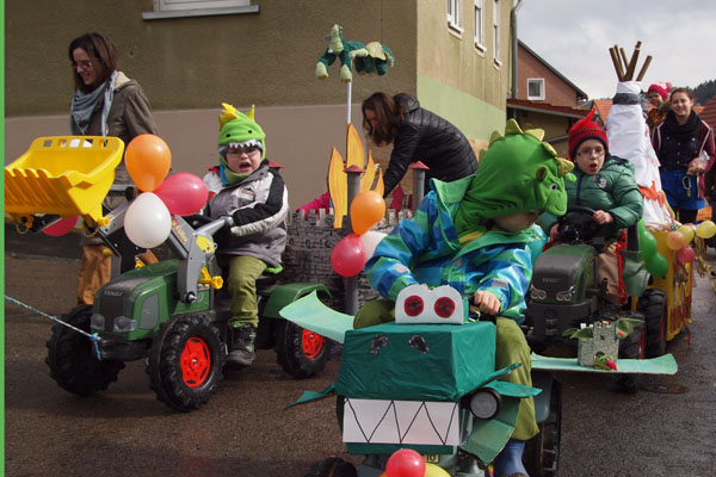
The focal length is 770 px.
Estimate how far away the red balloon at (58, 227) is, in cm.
424.2
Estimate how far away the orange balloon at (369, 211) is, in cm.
518.4
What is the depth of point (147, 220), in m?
3.873
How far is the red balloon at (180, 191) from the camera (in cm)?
410.9
